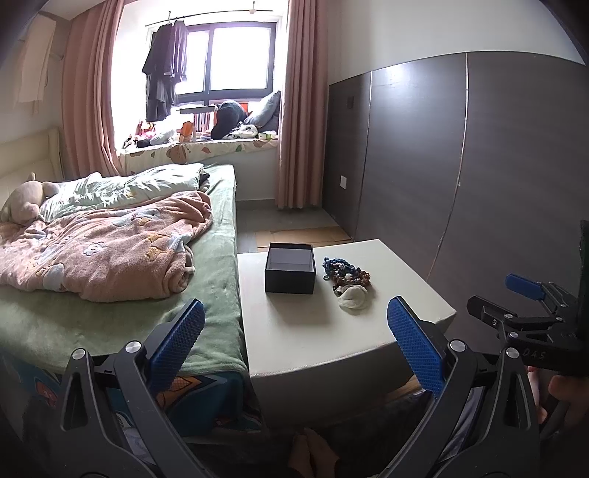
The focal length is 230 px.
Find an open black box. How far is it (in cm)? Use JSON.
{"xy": [289, 270], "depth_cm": 45.8}
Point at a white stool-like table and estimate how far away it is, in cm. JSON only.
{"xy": [316, 327], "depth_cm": 39.7}
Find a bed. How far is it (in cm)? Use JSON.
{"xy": [110, 257], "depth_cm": 41.2}
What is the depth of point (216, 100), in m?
2.398
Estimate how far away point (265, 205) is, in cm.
214.7
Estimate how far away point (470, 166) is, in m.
0.627
